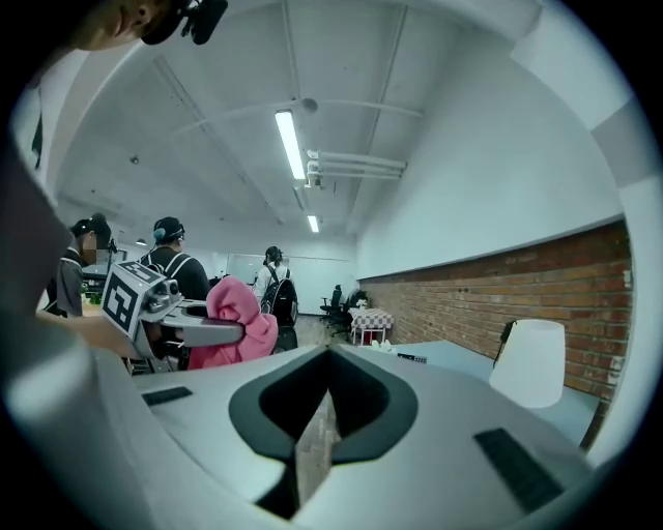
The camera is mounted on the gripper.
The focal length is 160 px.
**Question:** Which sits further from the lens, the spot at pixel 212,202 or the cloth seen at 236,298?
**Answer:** the spot at pixel 212,202

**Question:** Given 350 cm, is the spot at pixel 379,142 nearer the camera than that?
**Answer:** yes

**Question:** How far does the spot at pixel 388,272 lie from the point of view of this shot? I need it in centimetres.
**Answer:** 234.7 cm

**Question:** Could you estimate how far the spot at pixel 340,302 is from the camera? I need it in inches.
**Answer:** 200.7 in

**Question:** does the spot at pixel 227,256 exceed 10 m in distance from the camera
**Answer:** no

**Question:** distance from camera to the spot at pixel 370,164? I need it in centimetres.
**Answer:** 189.0 cm

